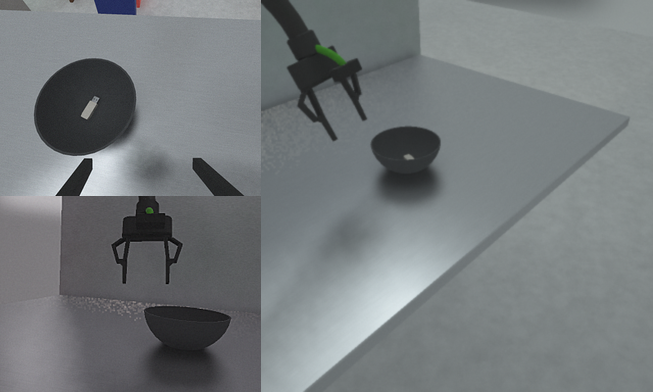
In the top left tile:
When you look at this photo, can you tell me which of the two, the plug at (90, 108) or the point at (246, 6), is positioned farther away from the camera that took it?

The point at (246, 6)

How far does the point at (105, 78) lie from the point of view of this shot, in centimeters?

22.9 cm

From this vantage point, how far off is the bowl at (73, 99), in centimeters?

22.8 cm

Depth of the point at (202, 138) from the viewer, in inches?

7.8 in

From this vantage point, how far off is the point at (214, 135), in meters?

0.200 m

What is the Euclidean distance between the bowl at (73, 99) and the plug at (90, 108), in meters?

0.041 m

